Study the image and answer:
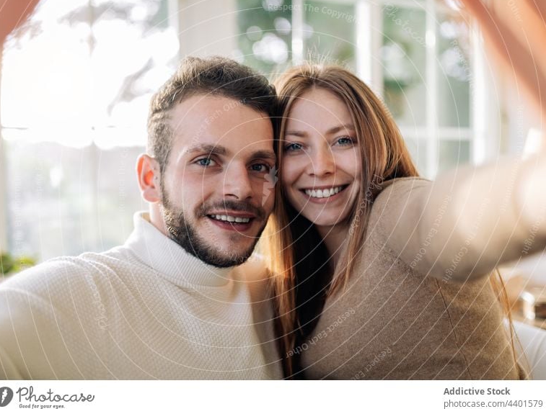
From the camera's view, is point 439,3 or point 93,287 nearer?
point 93,287

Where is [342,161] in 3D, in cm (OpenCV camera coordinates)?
(8, -5, 57)

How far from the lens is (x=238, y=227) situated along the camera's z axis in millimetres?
567

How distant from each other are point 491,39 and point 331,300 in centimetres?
37

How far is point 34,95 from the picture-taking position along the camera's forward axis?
0.59m

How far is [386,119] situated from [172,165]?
0.82 feet

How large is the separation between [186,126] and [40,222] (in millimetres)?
225

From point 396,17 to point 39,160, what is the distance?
465 millimetres

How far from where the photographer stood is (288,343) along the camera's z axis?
0.59m

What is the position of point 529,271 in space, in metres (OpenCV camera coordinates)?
(0.34, 0.09, 0.68)

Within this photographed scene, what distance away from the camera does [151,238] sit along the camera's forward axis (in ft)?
1.87

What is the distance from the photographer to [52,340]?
53 cm

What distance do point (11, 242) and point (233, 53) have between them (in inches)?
13.7

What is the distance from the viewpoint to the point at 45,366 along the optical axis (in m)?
0.54

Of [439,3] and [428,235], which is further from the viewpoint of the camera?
[439,3]

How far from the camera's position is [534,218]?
1.51 ft

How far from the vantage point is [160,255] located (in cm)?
57

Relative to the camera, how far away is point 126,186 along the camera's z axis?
0.59 m

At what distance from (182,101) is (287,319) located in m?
0.27

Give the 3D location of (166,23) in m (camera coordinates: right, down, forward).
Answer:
(-0.13, -0.22, 0.60)
